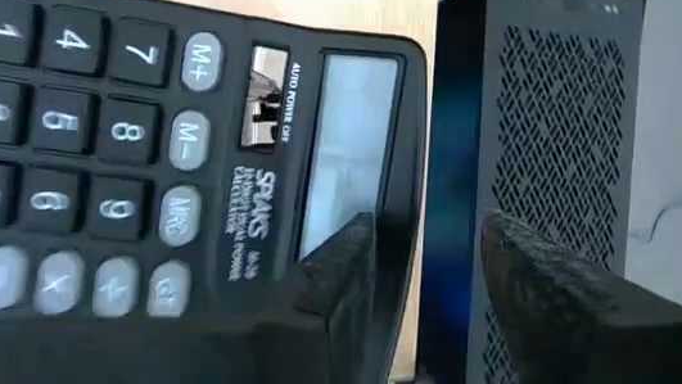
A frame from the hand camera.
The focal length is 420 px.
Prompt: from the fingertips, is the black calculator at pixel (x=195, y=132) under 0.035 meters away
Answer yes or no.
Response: no

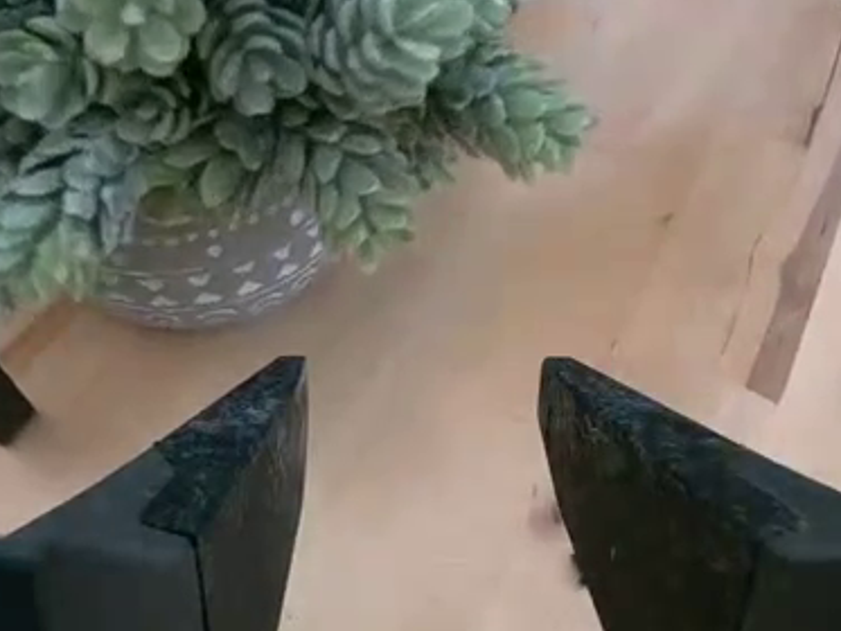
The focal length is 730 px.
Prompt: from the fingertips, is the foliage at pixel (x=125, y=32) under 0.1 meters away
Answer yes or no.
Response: yes

